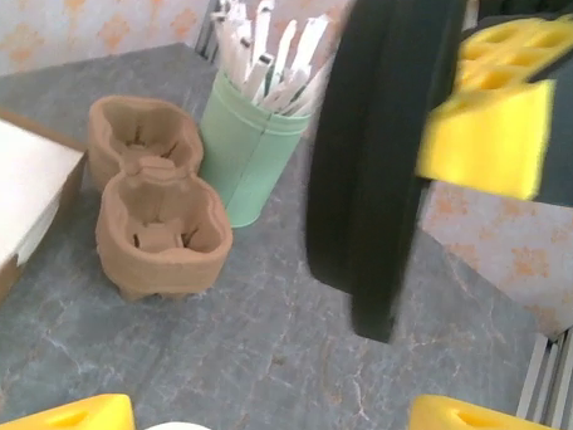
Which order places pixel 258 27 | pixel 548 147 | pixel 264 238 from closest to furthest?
pixel 548 147
pixel 258 27
pixel 264 238

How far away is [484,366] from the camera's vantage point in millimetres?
580

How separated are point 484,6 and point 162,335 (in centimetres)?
35.3

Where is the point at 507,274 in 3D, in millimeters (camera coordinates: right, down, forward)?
(329, 90, 748)

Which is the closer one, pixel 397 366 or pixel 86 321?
pixel 86 321

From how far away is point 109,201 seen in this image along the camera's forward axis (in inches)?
15.68

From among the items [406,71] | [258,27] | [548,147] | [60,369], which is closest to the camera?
[406,71]

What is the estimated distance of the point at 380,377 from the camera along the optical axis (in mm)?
502

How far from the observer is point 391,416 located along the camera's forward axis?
474 mm

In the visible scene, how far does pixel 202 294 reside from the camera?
1.580 feet

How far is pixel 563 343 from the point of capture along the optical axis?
68.5 centimetres

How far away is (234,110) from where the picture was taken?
47.4 cm

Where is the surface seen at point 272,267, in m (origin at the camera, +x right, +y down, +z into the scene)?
(-0.016, 0.058, 0.549)

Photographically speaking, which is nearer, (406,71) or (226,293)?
(406,71)

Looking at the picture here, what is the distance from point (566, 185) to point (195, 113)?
1.969 ft

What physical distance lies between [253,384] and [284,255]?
0.173m

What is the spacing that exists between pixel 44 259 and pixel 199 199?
5.89 inches

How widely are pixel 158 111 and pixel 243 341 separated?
25.0 centimetres

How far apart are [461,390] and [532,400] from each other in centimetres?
10.2

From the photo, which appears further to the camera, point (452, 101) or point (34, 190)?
point (34, 190)

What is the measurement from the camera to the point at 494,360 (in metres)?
0.596

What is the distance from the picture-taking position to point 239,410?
412 millimetres

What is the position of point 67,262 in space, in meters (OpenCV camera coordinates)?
(-0.201, 0.043, 0.442)
